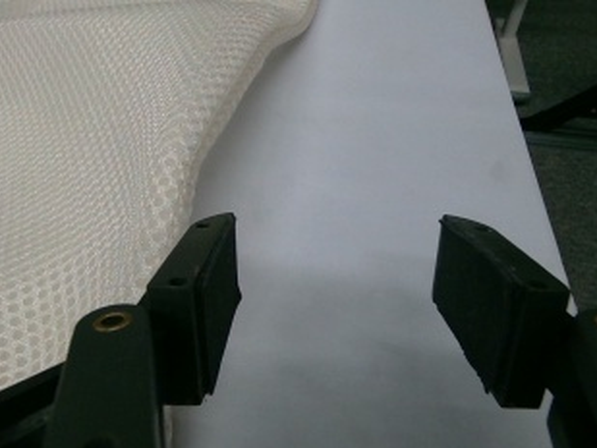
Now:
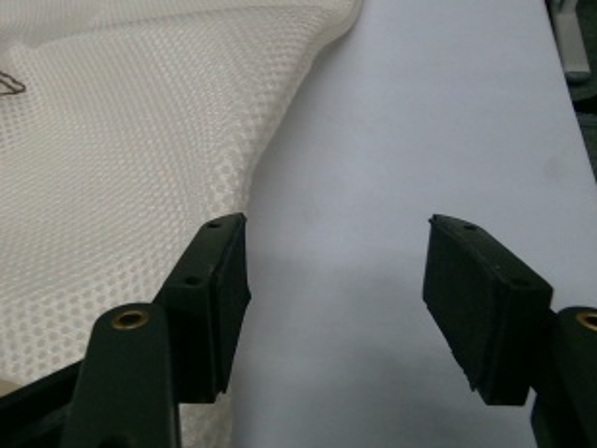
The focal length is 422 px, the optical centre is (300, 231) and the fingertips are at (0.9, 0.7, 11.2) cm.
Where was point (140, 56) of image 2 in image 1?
[82, 45]
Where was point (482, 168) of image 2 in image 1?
[434, 170]
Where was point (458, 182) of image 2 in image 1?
[412, 183]
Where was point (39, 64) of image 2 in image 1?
out of view
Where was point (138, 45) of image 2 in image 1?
[80, 33]
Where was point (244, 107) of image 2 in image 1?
[192, 98]
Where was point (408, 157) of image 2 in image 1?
[363, 158]
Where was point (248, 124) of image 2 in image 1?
[195, 116]
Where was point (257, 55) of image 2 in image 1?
[207, 47]
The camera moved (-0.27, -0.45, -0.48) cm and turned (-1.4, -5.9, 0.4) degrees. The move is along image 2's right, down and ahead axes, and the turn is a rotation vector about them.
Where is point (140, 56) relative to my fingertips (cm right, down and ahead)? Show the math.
Match in image 1: (82, 45)
Lens distortion: small, but there's too little parallax to triangulate reliably
Depth ~ 21.5 cm
Right of the camera ~ -8.3 cm
Down from the camera ~ -9.0 cm
From the fingertips = (right, down, depth) - fingertips = (-8.3, -9.0, 21.5) - (0.9, 0.7, 11.2) = (-9.2, -9.7, 10.3) cm
Would the fingertips close on that exact spot? no
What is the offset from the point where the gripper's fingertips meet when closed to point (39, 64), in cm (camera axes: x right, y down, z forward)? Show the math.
Match in image 1: out of view, so can't triangulate
Depth ~ 23.4 cm
Right of the camera ~ -14.7 cm
Down from the camera ~ -9.4 cm
From the fingertips = (right, down, depth) - fingertips = (-14.7, -9.4, 23.4) - (0.9, 0.7, 11.2) = (-15.6, -10.1, 12.2) cm
Would the fingertips close on that exact spot? no
